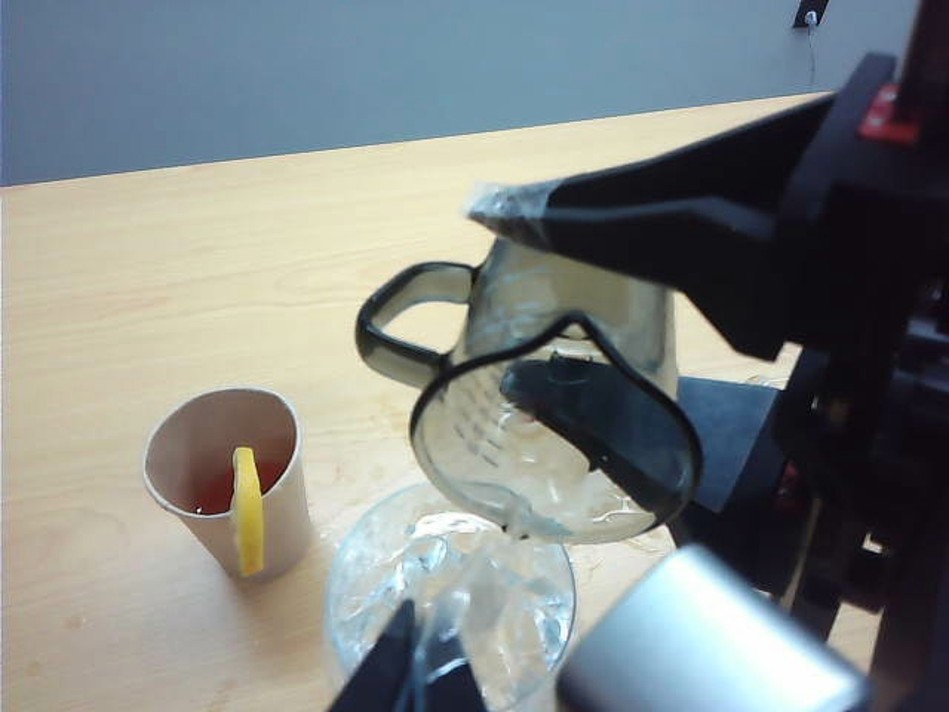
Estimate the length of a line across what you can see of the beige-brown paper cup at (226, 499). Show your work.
Physical span ≈ 10.2 cm
Opposite edges: (214, 390), (235, 575)
Span in the image = √((235 − 214)² + (575 − 390)²) = 186 px
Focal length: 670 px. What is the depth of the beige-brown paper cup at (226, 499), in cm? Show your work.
Distance = focal length × physical span / span in the image = 670 × 10.2 / 186 = 36.7 cm
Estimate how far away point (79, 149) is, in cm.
143.7
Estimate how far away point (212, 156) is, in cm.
153.3
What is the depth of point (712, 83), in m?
1.902
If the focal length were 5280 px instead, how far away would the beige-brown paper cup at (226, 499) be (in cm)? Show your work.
Distance = focal length × physical span / span in the image = 5280 × 10.2 / 186 = 289.5 cm
